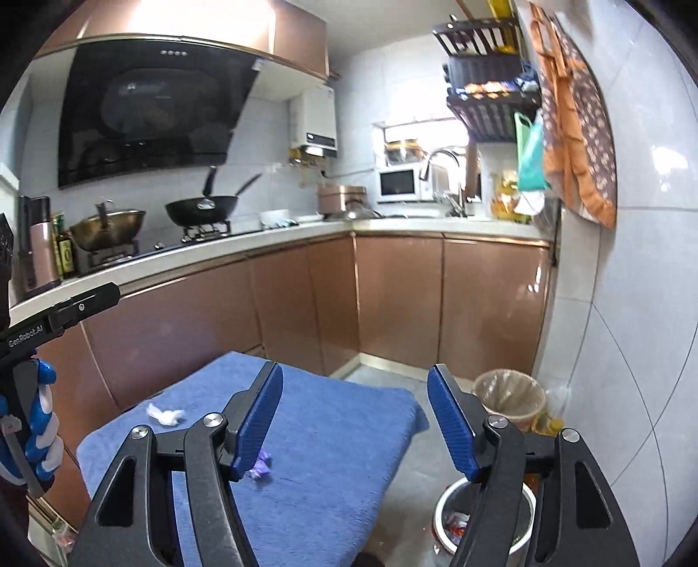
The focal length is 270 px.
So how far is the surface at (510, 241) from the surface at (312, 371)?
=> 100.0 cm
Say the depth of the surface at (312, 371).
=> 117.7 cm
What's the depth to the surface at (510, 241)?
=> 88.4 cm
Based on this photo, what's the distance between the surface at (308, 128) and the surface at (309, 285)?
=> 108.3 cm
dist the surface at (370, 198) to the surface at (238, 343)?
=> 133.5 cm
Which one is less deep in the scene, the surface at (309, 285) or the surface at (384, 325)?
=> The surface at (309, 285)
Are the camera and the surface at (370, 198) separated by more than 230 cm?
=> Nope
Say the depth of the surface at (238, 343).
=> 84.1 cm
